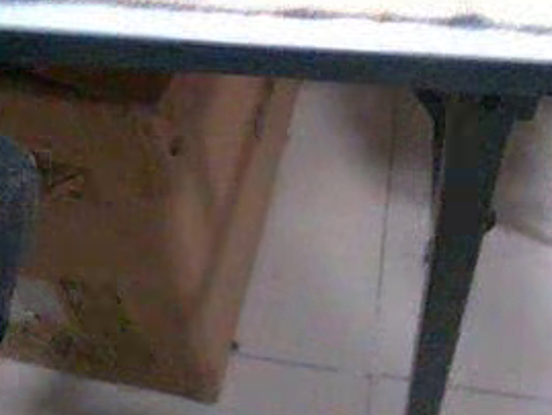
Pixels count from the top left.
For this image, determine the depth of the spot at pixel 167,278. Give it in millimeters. 671 mm.
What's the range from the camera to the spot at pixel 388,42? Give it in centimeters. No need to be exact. 23 cm.
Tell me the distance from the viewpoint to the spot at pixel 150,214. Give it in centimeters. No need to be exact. 59 cm.
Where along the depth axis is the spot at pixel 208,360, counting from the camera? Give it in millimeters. 810 mm.
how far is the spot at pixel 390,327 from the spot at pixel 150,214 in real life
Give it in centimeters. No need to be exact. 40 cm.
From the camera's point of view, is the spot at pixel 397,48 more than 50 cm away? No.
